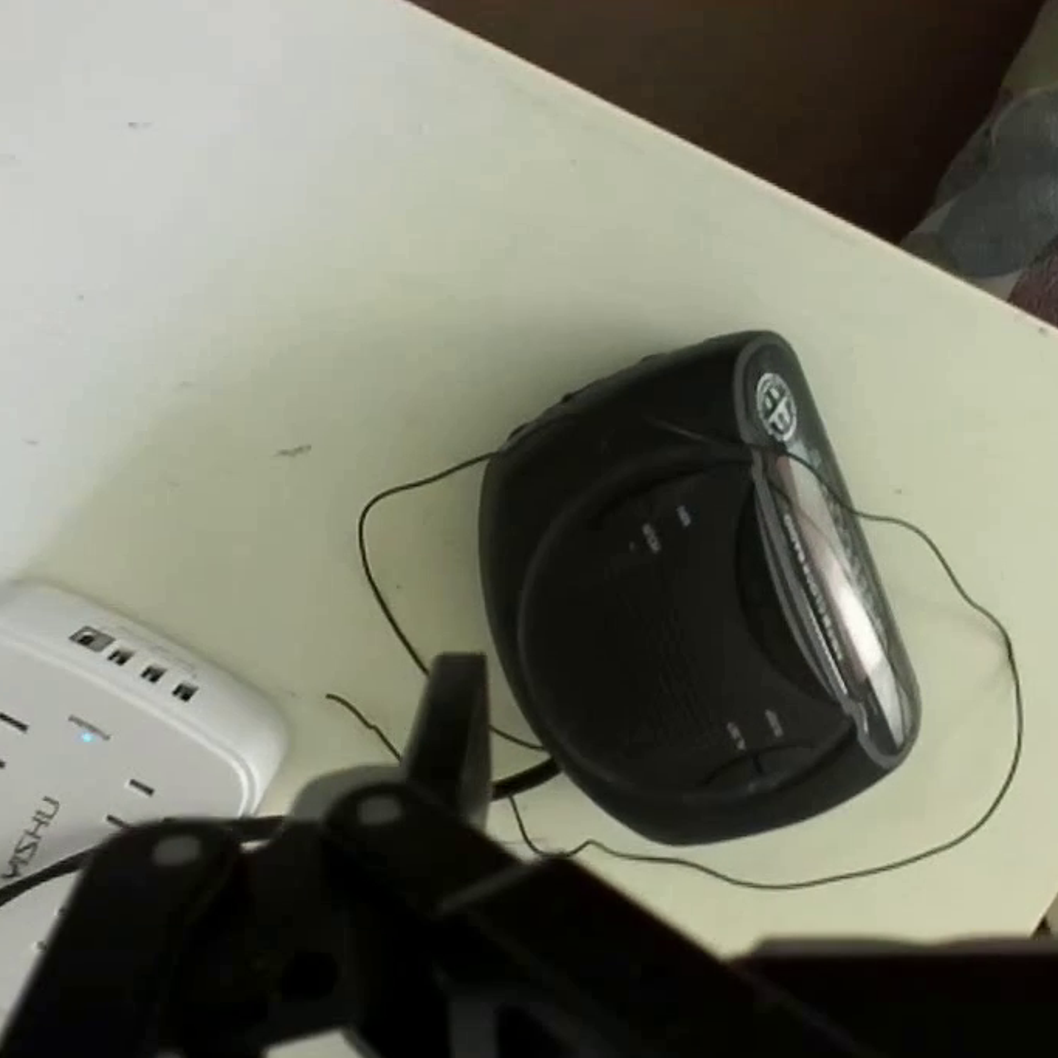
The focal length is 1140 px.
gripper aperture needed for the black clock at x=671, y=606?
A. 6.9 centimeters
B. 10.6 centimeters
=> B
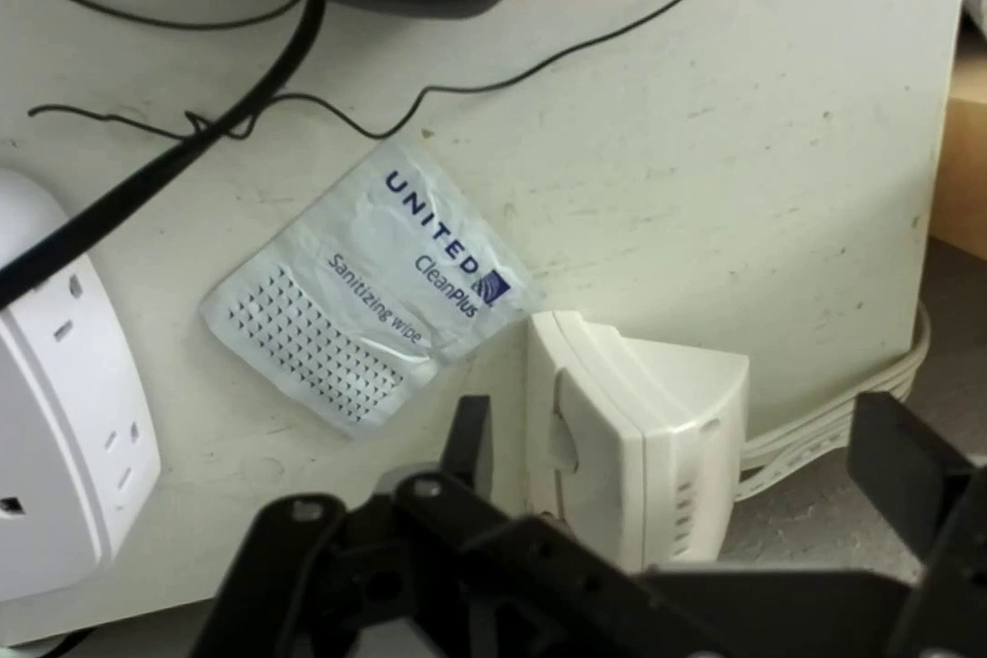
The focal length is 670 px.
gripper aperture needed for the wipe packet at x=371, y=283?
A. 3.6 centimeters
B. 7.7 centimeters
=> B
